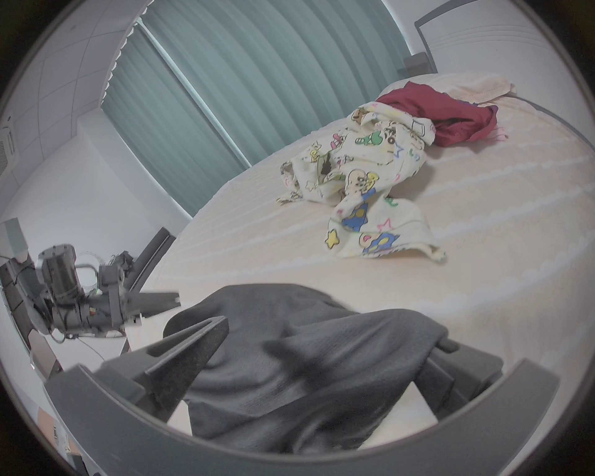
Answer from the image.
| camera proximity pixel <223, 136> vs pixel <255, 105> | pixel <255, 105> |
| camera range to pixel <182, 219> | 2244 mm |
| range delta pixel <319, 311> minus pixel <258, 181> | -594 mm |
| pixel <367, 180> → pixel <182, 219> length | 2836 mm |
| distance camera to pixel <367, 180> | 185 mm |
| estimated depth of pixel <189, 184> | 1953 mm |
